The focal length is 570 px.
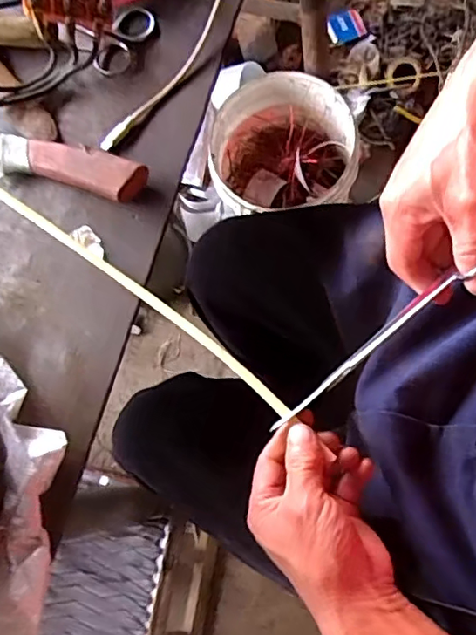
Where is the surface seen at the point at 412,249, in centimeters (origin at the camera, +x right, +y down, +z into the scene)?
(11.3, -4.3, 36.4)

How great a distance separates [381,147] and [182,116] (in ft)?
2.53

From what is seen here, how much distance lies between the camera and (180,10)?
0.49 meters

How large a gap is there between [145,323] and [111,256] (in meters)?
0.69

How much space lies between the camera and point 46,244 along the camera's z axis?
0.45 meters

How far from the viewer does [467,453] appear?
1.299 feet

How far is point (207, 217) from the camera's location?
1154mm

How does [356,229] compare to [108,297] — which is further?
[356,229]

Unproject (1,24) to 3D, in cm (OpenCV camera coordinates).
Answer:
(-18.4, -22.6, 49.1)

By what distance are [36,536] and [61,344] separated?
13.7 cm

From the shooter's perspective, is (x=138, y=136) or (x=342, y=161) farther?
(x=342, y=161)

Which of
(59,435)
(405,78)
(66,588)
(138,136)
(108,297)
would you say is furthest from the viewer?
(405,78)

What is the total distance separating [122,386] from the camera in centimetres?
110.4

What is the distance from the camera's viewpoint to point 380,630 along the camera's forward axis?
310mm

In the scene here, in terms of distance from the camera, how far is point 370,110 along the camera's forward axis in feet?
3.69

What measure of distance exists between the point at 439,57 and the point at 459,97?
36.19 inches

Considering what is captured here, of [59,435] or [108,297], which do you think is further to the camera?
[108,297]

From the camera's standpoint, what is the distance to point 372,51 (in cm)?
116.9

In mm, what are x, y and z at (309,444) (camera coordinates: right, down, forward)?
(49, 85, 367)

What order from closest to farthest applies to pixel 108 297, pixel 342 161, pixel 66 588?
pixel 108 297
pixel 66 588
pixel 342 161

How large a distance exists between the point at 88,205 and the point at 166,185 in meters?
0.06

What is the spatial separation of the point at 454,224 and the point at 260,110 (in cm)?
74.2

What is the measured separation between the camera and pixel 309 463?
1.180ft
